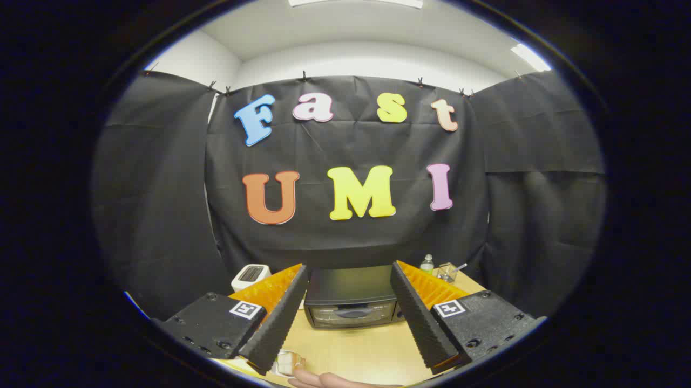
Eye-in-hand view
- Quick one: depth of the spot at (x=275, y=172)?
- 32.2 inches
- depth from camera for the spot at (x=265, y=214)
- 31.5 inches
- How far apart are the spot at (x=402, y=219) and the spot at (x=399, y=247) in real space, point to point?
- 6.9 inches
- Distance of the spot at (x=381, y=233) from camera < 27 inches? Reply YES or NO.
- NO
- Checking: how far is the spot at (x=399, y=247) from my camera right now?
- 34.2 inches
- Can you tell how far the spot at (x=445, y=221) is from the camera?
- 35.6 inches
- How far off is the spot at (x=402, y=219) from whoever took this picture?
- 34.5 inches
